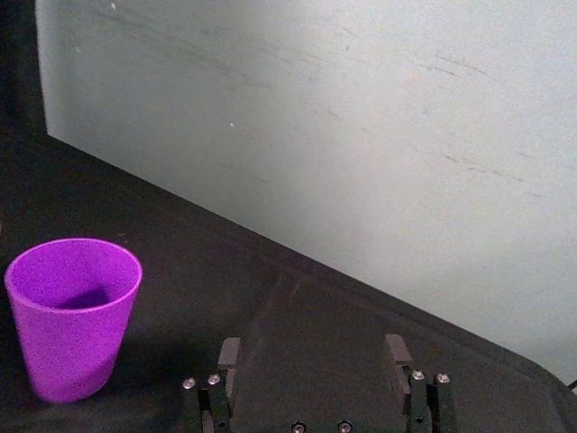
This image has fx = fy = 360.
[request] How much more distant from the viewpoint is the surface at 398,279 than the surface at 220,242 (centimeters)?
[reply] roughly 33.0 centimeters
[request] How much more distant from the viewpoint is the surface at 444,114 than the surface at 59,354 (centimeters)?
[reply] roughly 42.4 centimeters
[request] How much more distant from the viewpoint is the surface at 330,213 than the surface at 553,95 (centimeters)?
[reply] roughly 19.1 centimeters
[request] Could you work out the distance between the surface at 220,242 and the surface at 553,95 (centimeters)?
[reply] roughly 55.8 centimeters
